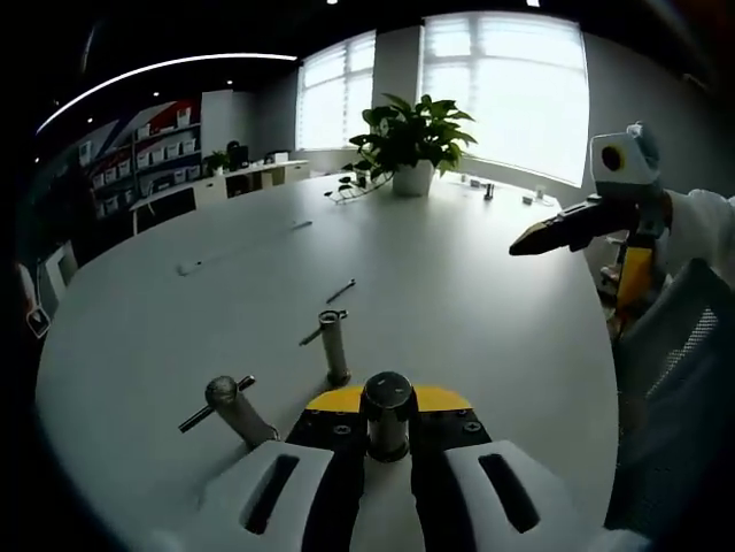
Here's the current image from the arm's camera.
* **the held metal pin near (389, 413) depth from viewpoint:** 4 in
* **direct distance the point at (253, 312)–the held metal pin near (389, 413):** 8 in
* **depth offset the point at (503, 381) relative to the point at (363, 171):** -20 in
